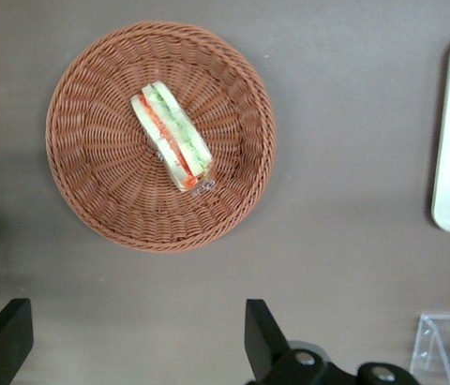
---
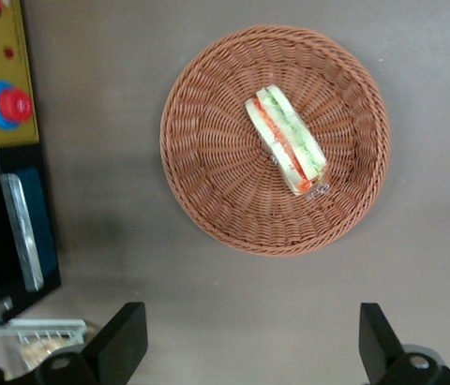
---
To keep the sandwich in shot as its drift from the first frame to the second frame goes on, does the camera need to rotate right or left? right
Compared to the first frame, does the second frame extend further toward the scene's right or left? left
